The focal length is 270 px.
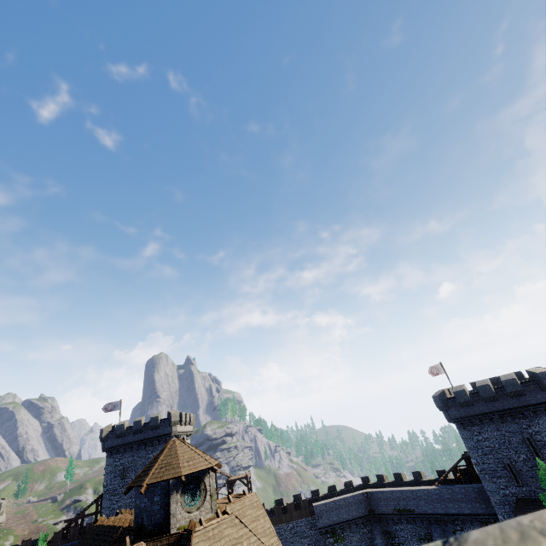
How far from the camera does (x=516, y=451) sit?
94.2 ft

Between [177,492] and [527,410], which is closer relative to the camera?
[177,492]

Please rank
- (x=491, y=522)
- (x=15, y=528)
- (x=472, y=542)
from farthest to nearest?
1. (x=15, y=528)
2. (x=491, y=522)
3. (x=472, y=542)

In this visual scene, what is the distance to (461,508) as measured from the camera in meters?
33.0

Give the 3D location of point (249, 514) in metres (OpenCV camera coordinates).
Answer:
(-1.77, 18.19, 20.61)

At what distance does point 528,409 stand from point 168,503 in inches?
1384

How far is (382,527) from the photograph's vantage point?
38594mm

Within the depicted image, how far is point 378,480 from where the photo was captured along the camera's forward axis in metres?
43.7

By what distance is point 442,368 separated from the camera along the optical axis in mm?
39594

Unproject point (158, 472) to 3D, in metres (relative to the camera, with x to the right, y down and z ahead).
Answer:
(-7.80, 13.53, 18.55)

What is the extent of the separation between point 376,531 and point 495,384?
26.5m

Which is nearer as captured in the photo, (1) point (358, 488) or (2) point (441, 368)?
(2) point (441, 368)

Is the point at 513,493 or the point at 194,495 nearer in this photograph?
the point at 194,495

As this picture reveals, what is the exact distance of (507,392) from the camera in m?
29.9

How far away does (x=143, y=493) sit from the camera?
17.4 m

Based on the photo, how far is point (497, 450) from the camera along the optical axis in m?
29.7

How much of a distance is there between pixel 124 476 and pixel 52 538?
12.9m

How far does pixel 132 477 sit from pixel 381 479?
37.8 m

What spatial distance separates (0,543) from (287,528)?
78488mm

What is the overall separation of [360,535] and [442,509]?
1243 centimetres

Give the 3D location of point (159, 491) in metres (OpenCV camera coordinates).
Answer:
(-7.41, 14.23, 17.75)

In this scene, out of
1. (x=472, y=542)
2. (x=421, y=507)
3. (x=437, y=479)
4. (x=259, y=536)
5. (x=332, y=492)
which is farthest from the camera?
(x=332, y=492)

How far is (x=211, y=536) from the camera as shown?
52.3 feet
